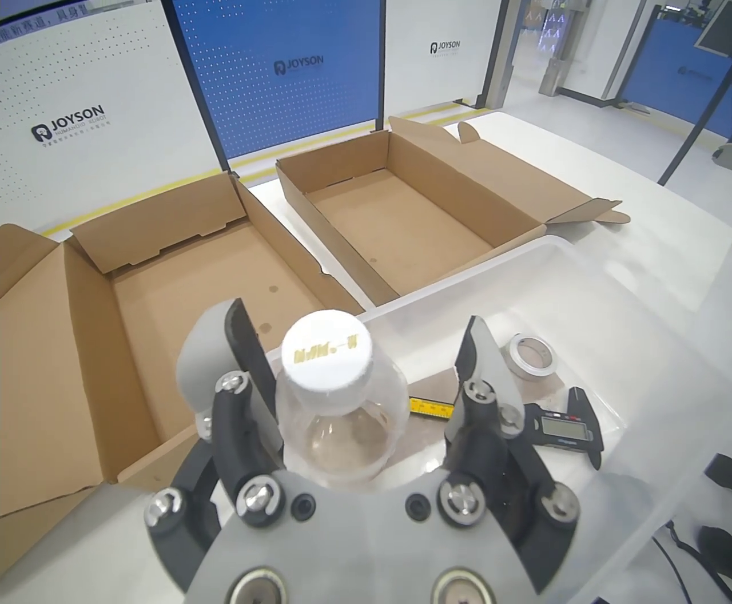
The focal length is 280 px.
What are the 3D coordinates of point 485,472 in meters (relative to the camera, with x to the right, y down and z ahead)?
(0.032, 0.040, 0.068)

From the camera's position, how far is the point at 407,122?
1.656 feet

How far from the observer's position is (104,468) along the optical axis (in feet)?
0.552

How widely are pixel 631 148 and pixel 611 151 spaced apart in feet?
1.030

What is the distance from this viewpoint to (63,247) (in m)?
0.291

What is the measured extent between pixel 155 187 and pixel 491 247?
2.423 m

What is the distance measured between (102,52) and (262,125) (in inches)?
39.21

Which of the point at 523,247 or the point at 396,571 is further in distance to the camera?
the point at 523,247

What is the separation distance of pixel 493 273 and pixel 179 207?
0.394m

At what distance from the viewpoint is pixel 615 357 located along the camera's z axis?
0.248m

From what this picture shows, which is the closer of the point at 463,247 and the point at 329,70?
the point at 463,247

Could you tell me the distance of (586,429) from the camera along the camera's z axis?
22.9 cm

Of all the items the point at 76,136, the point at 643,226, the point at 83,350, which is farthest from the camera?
the point at 76,136

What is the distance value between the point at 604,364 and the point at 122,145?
8.265 ft

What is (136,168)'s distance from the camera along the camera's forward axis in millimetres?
1769

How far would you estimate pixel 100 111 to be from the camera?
1.463 m

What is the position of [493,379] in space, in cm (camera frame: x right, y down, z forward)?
(4.7, 2.3, 9.6)

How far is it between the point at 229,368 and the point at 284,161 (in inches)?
15.73

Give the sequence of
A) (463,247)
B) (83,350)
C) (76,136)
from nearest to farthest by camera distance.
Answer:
(83,350) < (463,247) < (76,136)

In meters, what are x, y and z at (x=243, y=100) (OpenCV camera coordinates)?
(-0.832, -1.520, 1.863)

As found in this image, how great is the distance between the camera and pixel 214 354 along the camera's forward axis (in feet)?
0.319

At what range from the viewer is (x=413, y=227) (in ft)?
1.349
